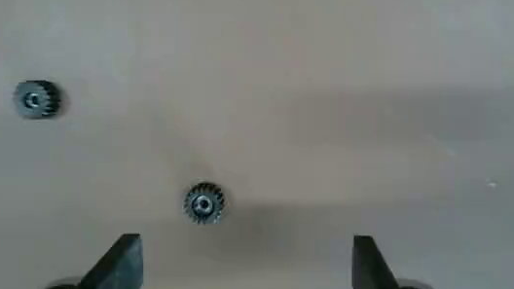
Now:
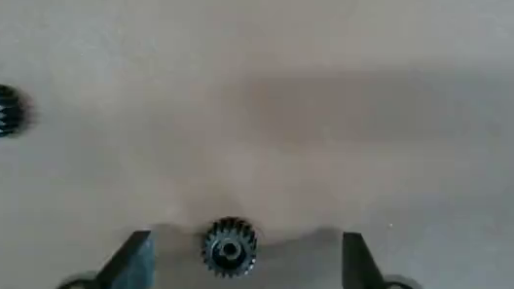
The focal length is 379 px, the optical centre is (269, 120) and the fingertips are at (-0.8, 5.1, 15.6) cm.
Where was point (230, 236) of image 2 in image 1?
[205, 194]
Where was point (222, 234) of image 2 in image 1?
[199, 193]
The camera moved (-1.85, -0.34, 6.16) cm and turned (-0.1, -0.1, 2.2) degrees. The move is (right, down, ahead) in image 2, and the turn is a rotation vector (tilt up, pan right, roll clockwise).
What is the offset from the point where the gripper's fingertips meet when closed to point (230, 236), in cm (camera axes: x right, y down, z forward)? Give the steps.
In image 1: (205, 194)
Lens distortion: small
Corrected for the turn = (205, 194) rotated by (0.1, 0.1, -2.2) degrees = (209, 196)
Shift in y = 196 - 236 = -40 px
Pixels from centre = 196 - 120 = 76 px
Depth = (focal length × move down - pixels from centre × move ahead) / shift = (379 × (-0.34) - 76 × 6.16) / (-40) = (-128.86 - 468.16) / (-40) = -597.02 / (-40) = 14.9 cm
Right of the camera = (x - centre x) × depth / focal length = (230 - 269) × 14.9 / 379 = -1.5 cm
Down from the camera = (y - centre y) × depth / focal length = (236 - 120) × 14.9 / 379 = 4.6 cm
Offset = (right, down, depth) - fingertips = (-1.5, 4.6, 14.9) - (-0.8, 5.1, 15.6) = (-0.7, -0.5, -0.7) cm
Between the fingers? yes
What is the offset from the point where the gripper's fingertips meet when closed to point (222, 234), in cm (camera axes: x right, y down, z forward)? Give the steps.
In image 1: (199, 193)
Lens distortion: small
Corrected for the turn = (199, 193) rotated by (0.1, 0.1, -2.2) degrees = (203, 195)
Shift in y = 195 - 234 = -39 px
Pixels from centre = 195 - 120 = 75 px
Depth = (focal length × move down - pixels from centre × move ahead) / shift = (379 × (-0.34) - 75 × 6.16) / (-39) = (-128.86 - 462) / (-39) = -590.86 / (-39) = 15.2 cm
Right of the camera = (x - centre x) × depth / focal length = (222 - 269) × 15.2 / 379 = -1.9 cm
Down from the camera = (y - centre y) × depth / focal length = (234 - 120) × 15.2 / 379 = 4.6 cm
Offset = (right, down, depth) - fingertips = (-1.9, 4.6, 15.2) - (-0.8, 5.1, 15.6) = (-1.1, -0.5, -0.4) cm
Between the fingers? yes
